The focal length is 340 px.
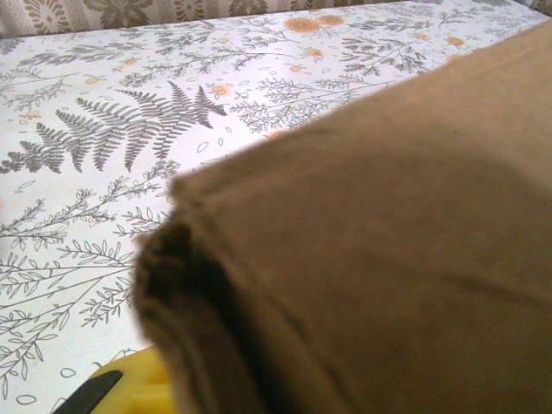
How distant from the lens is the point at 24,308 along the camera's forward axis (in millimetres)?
158

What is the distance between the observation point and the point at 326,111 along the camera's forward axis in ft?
0.900

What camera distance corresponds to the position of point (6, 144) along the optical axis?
0.755 feet

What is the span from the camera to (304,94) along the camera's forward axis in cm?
29.0

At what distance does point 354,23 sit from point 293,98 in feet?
0.603

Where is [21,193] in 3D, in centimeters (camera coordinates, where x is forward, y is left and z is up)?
(20.2, 15.2, 0.8)

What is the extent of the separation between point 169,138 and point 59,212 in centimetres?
8.6

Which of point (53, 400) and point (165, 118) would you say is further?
point (165, 118)

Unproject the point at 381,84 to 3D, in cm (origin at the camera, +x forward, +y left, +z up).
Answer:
(30.9, -9.7, 11.2)

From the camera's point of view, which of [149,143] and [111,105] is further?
[111,105]

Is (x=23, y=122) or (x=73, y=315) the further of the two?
(x=23, y=122)

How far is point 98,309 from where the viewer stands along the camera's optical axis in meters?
0.159

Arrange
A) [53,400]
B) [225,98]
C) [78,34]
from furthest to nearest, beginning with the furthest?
[78,34] → [225,98] → [53,400]

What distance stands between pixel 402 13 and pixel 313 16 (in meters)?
0.120

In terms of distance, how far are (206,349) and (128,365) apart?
16 mm

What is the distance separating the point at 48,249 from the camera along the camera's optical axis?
0.586 feet

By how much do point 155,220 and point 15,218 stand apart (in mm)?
78

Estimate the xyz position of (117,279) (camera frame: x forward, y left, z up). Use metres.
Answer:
(0.170, 0.080, -0.036)

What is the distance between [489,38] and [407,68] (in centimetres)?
14.7

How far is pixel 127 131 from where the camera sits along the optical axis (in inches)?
9.66

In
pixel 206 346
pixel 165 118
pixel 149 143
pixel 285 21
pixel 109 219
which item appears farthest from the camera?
pixel 285 21

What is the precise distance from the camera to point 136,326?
155 millimetres

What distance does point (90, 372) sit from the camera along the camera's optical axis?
14.1 cm
